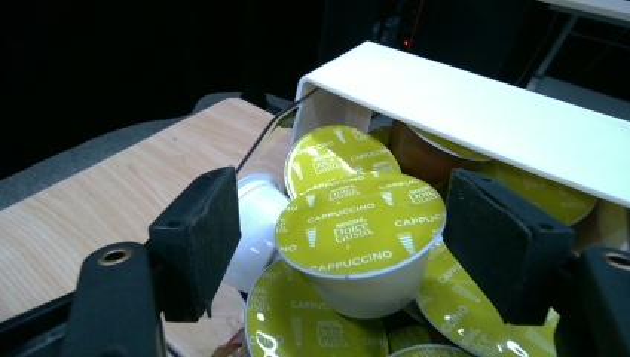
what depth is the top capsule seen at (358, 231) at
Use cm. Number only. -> 9.2
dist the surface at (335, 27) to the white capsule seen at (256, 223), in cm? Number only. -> 109.2
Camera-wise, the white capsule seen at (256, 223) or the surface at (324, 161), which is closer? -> white capsule seen at (256, 223)
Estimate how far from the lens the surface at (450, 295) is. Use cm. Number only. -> 10.1
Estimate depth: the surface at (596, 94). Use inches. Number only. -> 55.4
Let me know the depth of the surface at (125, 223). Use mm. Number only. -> 377
